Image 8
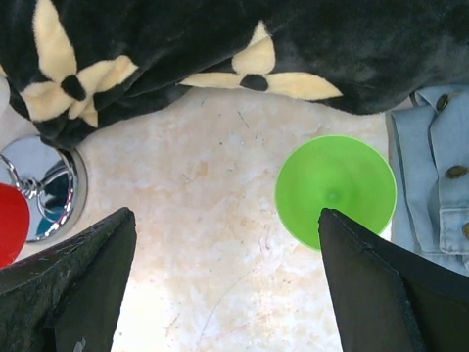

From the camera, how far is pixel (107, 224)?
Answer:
approximately 4.8 inches
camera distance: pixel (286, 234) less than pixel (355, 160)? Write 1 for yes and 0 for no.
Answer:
0
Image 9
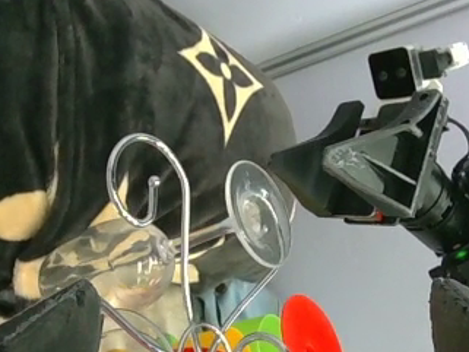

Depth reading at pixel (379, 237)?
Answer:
approximately 37.9 inches
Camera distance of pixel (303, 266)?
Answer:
approximately 40.3 inches
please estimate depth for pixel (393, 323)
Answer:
approximately 36.7 inches
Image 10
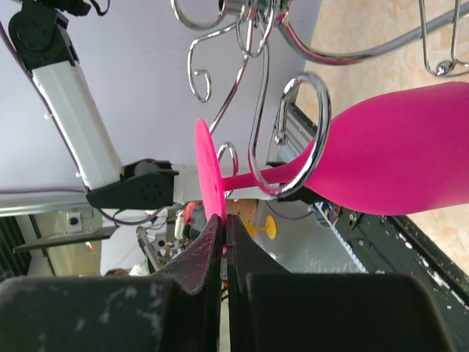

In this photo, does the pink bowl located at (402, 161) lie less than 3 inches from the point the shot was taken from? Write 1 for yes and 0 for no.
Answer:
0
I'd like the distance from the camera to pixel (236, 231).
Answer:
approximately 4.5 inches
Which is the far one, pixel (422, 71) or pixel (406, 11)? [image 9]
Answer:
pixel (406, 11)
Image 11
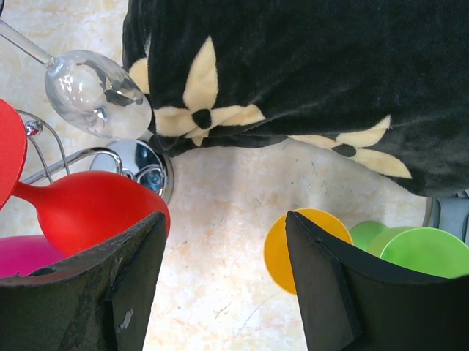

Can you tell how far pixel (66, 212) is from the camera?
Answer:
approximately 7.3 inches
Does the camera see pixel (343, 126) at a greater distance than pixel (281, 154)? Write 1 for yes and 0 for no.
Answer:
0
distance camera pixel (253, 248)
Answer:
approximately 17.2 inches
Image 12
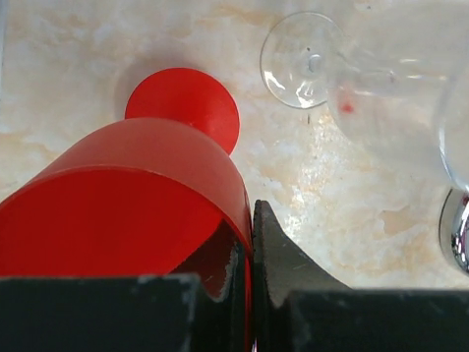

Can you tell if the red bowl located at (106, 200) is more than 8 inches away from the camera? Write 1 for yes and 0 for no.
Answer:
0
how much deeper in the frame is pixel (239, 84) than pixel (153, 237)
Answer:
approximately 4.7 inches
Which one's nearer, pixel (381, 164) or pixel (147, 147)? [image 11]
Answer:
pixel (381, 164)
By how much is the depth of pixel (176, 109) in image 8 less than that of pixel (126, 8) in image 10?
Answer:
4.2 inches
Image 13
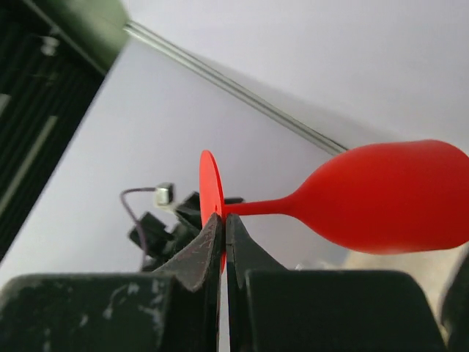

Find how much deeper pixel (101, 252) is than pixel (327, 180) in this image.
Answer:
approximately 28.8 inches
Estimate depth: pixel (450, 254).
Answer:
approximately 23.3 inches
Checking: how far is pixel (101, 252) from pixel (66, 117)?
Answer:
approximately 85.4 inches
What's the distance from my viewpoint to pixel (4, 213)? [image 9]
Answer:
approximately 17.6 inches
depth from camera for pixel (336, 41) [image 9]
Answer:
approximately 40.5 inches
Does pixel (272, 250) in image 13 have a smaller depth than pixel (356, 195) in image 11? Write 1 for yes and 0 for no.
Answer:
0
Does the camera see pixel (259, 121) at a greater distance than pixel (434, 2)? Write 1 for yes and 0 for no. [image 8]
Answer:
1
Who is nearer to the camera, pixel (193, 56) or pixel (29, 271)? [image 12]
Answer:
pixel (29, 271)
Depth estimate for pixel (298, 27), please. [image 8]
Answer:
approximately 12.1 inches
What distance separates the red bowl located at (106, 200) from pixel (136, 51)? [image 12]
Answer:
approximately 5.6 inches
